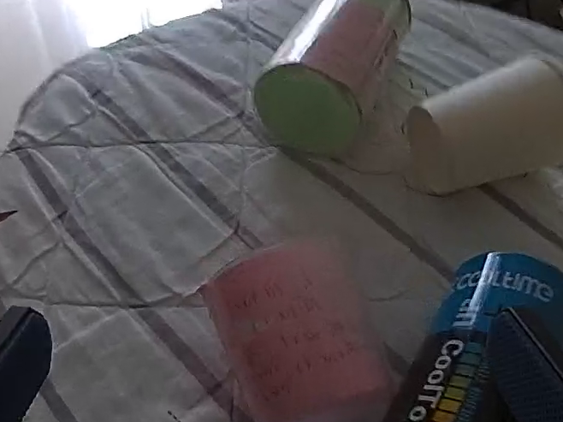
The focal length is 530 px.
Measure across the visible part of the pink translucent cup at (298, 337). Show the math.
True size: about 5.6 cm
Edge pixels: (228, 363), (367, 312)
Size in the image = sqrt((367 - 228)^2 + (363 - 312)^2) = 148 px
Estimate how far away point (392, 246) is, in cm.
27.1
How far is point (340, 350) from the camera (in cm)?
17.9
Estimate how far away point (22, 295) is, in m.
0.24
